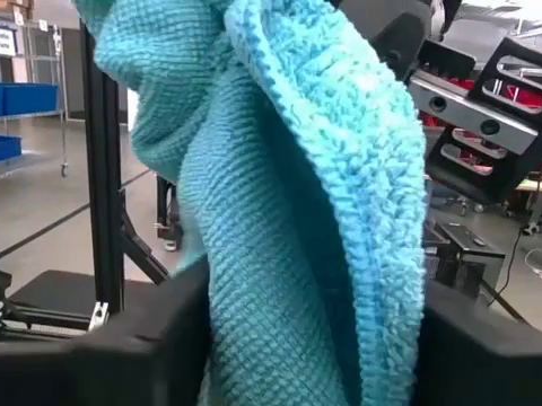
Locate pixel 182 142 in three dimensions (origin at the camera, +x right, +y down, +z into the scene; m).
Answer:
(-0.024, -0.016, 0.097)

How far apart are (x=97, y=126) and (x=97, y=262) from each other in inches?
8.02

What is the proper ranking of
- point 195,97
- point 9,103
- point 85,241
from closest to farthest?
1. point 195,97
2. point 85,241
3. point 9,103

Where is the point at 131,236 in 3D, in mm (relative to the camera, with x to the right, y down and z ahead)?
(-212, 51, 548)

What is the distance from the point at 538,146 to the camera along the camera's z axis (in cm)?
14.9

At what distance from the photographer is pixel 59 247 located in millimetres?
2613

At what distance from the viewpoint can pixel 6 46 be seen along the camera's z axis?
323.3 centimetres

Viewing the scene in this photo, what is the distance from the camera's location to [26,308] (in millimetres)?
658

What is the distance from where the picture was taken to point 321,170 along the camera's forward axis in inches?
2.81

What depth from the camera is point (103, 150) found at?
1.634ft

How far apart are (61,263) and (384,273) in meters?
2.780

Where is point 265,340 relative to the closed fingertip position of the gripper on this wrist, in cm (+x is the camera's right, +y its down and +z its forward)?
(-0.8, 1.1, -2.9)

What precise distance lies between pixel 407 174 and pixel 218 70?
0.052m

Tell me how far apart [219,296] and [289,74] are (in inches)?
2.00

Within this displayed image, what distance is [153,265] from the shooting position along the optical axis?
556 mm

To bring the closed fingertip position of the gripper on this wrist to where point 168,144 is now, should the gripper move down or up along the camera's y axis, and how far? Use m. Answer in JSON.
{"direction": "up", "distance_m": 0.035}

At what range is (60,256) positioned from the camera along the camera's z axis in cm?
249.3

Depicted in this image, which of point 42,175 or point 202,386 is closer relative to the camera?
point 202,386

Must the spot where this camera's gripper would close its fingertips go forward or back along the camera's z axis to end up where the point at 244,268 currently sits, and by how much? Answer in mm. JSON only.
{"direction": "back", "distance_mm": 28}

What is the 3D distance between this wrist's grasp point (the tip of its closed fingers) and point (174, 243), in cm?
276.8

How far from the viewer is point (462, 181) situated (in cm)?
17.1

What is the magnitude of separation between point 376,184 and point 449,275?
7.748ft

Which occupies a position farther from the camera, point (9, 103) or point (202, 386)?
point (9, 103)

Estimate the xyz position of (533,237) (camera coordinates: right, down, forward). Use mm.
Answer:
(2724, 359, 3855)

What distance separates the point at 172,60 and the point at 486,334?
0.286 feet

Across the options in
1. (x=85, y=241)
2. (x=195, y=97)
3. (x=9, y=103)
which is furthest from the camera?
(x=9, y=103)

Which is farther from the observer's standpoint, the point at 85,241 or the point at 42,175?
the point at 42,175
